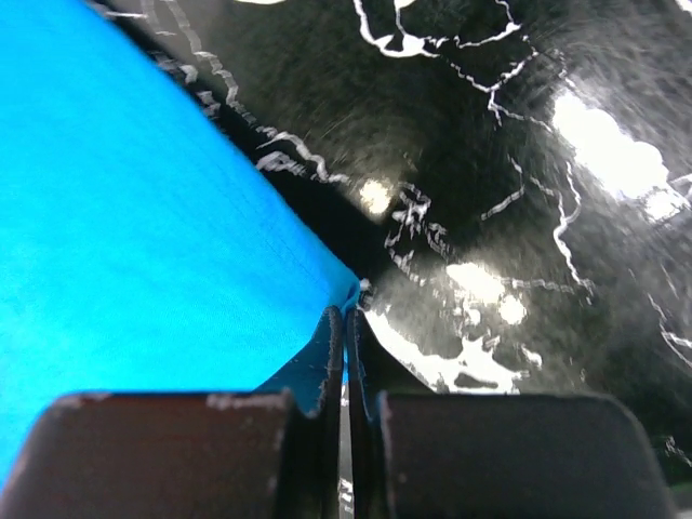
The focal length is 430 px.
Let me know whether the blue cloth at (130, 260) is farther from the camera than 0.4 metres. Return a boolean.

false

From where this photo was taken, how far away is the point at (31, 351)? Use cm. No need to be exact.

23 centimetres

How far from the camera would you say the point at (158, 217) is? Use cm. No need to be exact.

17 centimetres

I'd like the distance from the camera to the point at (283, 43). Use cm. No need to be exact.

13 centimetres

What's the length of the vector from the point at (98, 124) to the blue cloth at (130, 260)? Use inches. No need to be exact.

2 inches

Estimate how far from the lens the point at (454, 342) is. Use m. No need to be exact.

0.17 metres

